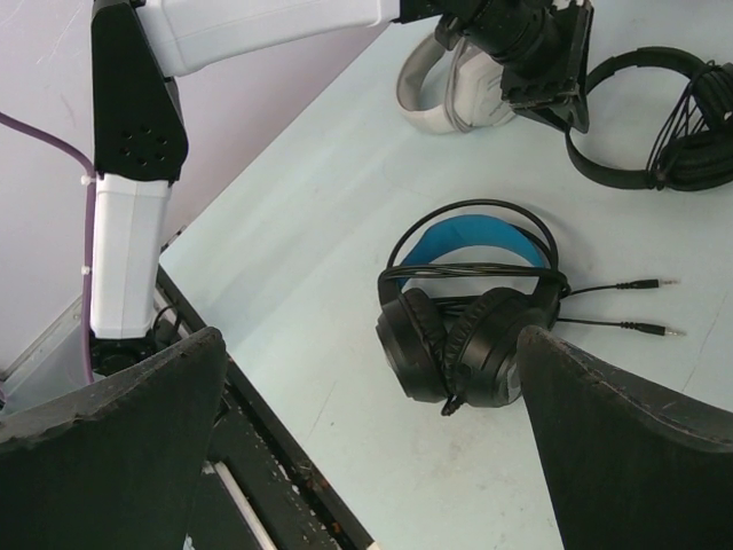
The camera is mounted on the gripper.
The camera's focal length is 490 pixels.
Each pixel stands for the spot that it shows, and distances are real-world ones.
Query: Please compute the straight-line distance between the point at (644, 103) and the point at (307, 173).
Result: Looks like 441 millimeters.
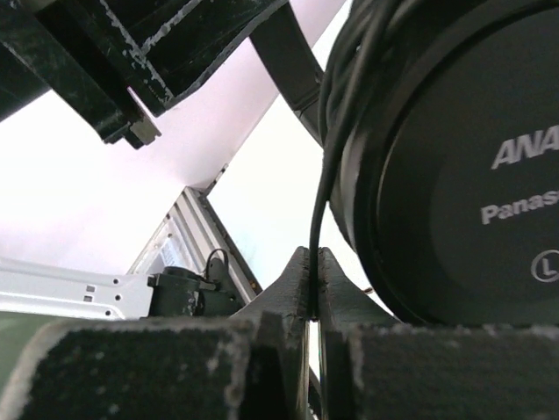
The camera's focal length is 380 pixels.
Query: Please compute the straight-line distance between the point at (29, 118) and the point at (317, 24).
Result: Looks like 501 millimeters.
